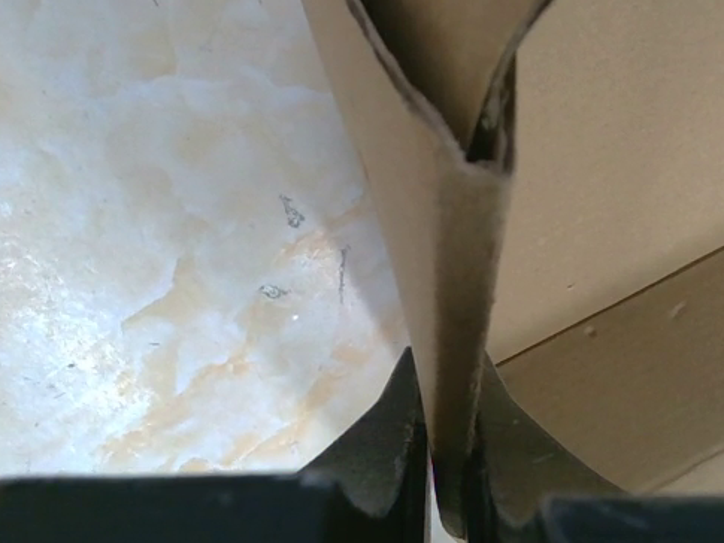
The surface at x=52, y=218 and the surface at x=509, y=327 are 13 cm apart.
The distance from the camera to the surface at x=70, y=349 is 19 cm.
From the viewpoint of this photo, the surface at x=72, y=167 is 17 cm away.
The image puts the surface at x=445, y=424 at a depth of 9 cm.
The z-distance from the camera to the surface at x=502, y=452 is 8 cm.
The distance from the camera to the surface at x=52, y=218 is 18 cm.
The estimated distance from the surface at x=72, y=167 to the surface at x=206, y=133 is 3 cm.
